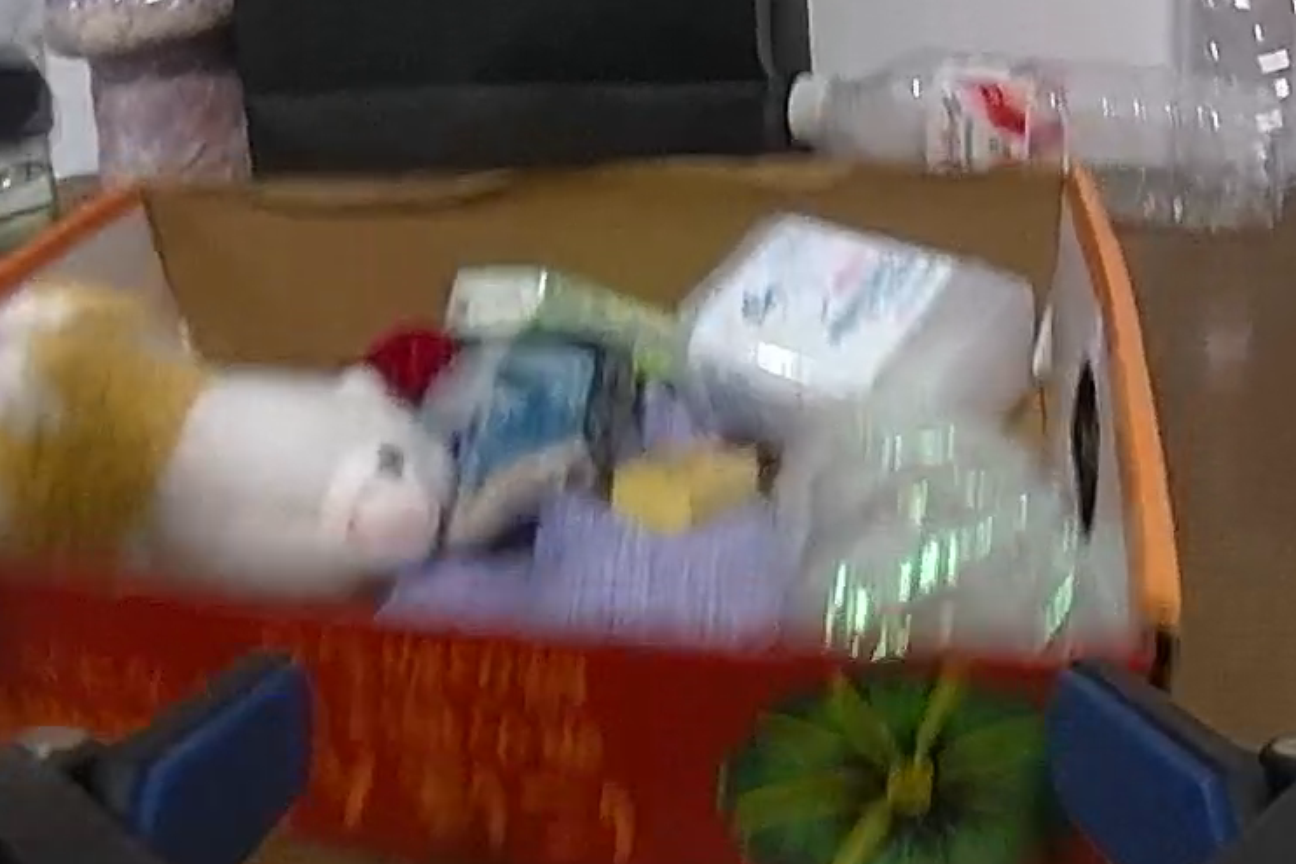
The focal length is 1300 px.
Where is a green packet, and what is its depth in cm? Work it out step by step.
Pixel: (491, 299)
Edges: (449, 292), (680, 341)
Apparent size = sqrt((680 - 449)^2 + (341 - 292)^2) = 236 px
Physical size ≈ 7.1 cm
Depth = focal length * physical size / apparent size = 1300 * 7.1 / 236 = 39.1 cm
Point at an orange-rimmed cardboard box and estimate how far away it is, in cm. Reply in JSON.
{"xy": [783, 781], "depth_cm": 20.6}
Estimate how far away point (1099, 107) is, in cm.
52.4
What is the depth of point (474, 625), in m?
0.202
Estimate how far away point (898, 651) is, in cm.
18.9
